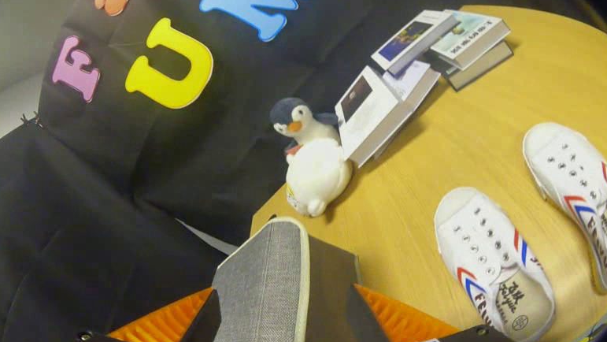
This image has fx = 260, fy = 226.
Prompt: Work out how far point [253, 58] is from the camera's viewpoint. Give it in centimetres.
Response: Around 74.7 centimeters

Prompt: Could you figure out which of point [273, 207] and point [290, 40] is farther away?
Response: Point [273, 207]

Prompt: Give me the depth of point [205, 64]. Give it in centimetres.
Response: Around 74.8 centimeters

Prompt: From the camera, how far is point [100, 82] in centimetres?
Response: Around 73.6 centimeters

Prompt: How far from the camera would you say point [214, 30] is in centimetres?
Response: Around 67.9 centimeters

